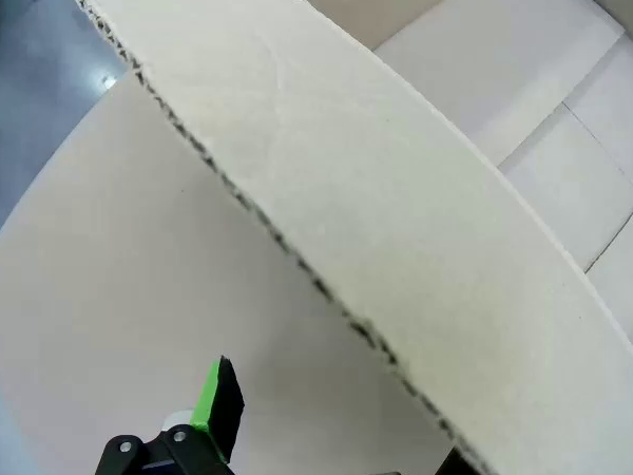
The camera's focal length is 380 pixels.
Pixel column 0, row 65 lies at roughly 68 in from the camera.
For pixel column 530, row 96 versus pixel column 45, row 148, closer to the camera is pixel column 530, row 96.
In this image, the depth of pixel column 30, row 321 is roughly 12 in.
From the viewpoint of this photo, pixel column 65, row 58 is 61 in away.
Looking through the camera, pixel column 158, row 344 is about 11 in away.
